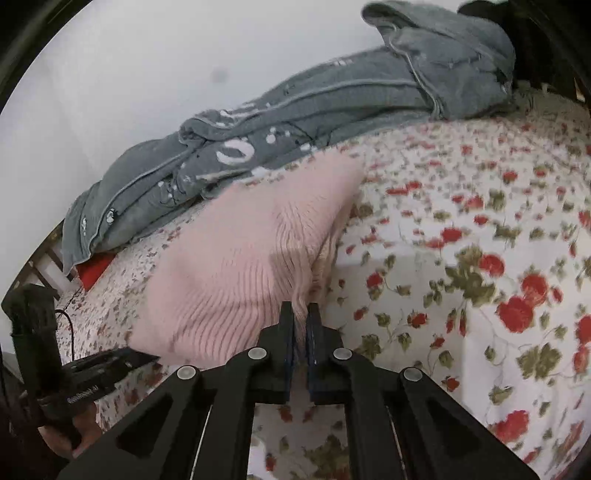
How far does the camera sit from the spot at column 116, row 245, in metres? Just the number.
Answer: 0.698
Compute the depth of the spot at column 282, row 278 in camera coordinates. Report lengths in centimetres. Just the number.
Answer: 13.1
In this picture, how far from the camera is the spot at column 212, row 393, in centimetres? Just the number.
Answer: 6.2
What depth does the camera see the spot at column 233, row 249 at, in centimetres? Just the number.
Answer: 17.5
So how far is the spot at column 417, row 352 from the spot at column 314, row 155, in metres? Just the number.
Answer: 0.434
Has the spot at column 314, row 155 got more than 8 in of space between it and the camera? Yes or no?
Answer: yes
